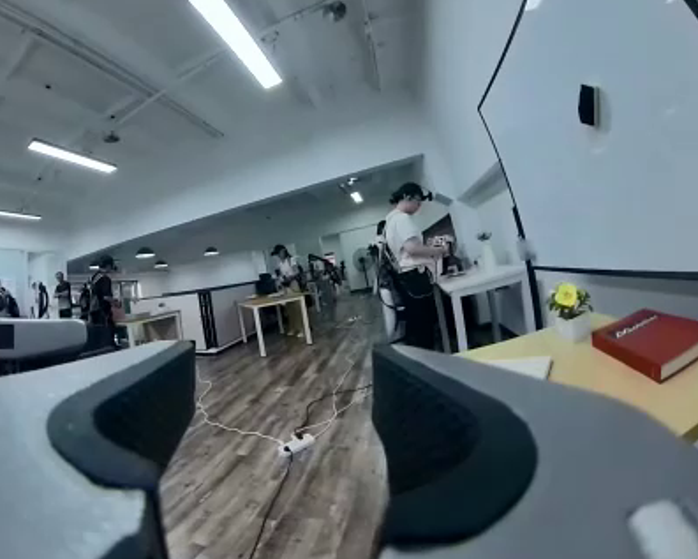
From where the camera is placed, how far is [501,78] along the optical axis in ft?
3.191

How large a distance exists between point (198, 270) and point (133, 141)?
291.4 cm

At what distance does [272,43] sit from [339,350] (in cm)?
366.5

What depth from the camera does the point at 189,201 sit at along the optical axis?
146.69 inches

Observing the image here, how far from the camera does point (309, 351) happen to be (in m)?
3.652

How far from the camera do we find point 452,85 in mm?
1895

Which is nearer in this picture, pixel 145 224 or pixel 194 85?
pixel 194 85

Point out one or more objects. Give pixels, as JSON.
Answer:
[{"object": "red book", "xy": [665, 341]}]

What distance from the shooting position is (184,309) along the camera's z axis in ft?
12.373

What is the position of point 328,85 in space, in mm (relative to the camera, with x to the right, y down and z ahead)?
(-151, -2542, 2976)

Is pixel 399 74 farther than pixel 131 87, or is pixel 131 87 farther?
pixel 399 74

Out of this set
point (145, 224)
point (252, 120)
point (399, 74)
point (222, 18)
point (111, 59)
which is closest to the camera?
point (222, 18)

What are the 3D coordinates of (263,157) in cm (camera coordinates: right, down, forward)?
(-120.6, -176.4, 348.4)

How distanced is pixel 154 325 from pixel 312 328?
2807mm

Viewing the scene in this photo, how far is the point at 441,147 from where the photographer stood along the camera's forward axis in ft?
9.480

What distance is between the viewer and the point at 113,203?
4001 millimetres

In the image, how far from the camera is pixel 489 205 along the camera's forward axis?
8.240 ft

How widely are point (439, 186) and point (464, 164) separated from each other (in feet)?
2.371
